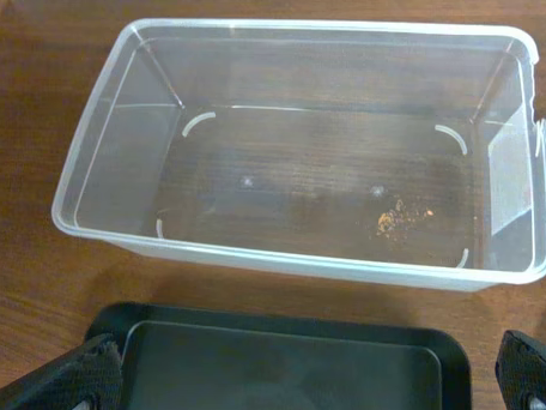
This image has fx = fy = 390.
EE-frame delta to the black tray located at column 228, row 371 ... left: 6.5 cm, down: 16.6 cm, forward: 14.5 cm
